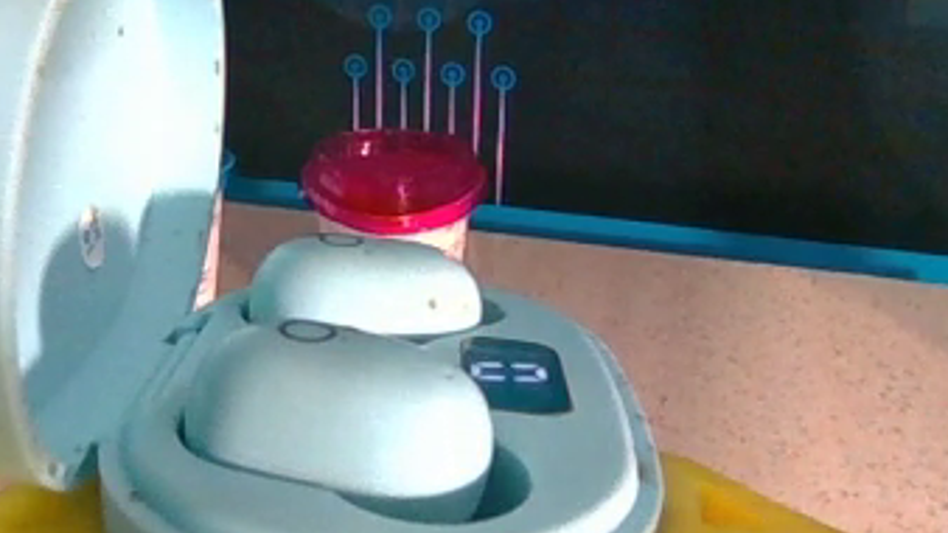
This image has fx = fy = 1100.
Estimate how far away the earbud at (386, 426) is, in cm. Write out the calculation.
Physical size ≈ 2.2 cm
Edge pixels: (199, 369), (489, 457)
Size in the image = sqrt((489 - 199)^2 + (457 - 369)^2) = 303 px
Depth = focal length * physical size / size in the image = 1100 * 2.2 / 303 = 8.0 cm
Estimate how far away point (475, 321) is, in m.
0.094
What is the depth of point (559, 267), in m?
0.685
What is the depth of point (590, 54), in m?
0.749
